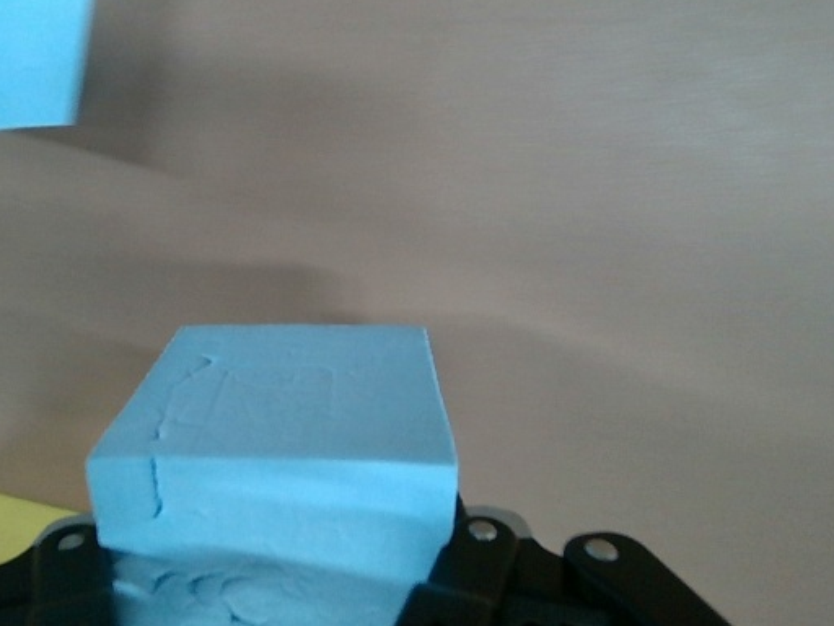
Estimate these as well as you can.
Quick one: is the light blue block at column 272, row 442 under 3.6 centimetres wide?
No.
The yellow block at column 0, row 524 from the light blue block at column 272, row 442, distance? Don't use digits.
Eighteen centimetres.
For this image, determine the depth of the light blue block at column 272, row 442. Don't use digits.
Ten centimetres.
